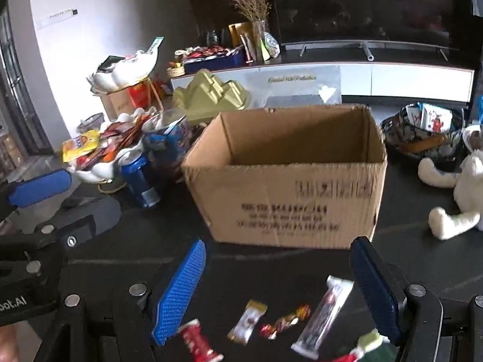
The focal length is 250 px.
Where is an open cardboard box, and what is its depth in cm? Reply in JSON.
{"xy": [290, 176], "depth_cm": 26.8}
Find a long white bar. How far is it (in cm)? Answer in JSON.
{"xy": [324, 315], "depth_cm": 24.8}
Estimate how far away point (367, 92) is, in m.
1.32
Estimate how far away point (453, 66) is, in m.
1.09
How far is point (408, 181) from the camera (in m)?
0.42
